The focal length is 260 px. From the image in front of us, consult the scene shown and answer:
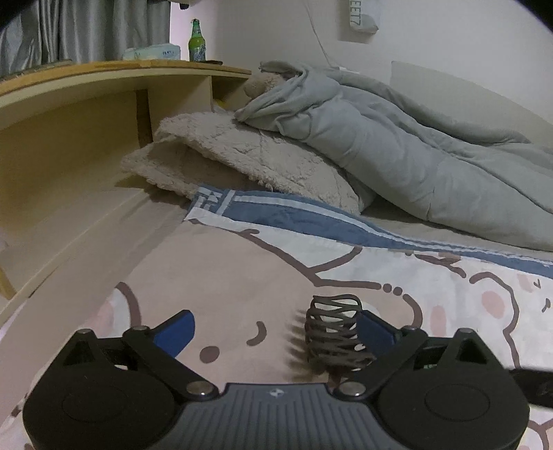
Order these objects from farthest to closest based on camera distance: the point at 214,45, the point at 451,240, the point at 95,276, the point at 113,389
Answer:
the point at 214,45 → the point at 451,240 → the point at 95,276 → the point at 113,389

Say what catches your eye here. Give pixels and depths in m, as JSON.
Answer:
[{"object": "dark brown coiled hair clip", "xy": [334, 334], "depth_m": 0.212}, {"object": "grey duvet", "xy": [397, 145], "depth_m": 0.434}, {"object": "green bottle", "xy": [197, 40], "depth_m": 0.719}, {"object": "bear-print blanket", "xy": [242, 277], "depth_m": 0.305}, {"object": "wooden bedside shelf", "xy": [86, 114], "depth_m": 0.476}, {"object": "beige fluffy pillow", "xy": [249, 159], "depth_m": 0.402}]

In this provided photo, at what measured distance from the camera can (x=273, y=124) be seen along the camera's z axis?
0.398 m

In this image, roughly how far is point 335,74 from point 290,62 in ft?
0.880

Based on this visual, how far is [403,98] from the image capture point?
59.0 centimetres

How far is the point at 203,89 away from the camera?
0.637m

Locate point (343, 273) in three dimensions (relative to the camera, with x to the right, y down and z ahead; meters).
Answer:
(0.086, 0.027, 0.324)

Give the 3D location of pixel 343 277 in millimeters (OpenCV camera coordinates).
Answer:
(85, 31, 320)

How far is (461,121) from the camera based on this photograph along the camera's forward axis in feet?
1.950

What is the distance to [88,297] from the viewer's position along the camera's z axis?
0.869ft

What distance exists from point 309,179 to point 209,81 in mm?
512

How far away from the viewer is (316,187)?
411mm

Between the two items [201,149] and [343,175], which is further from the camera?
[343,175]

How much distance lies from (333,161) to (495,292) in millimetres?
363

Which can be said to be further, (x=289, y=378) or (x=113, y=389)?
(x=289, y=378)

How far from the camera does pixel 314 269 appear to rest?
327 millimetres

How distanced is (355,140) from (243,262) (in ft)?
0.955

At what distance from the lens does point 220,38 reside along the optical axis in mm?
800
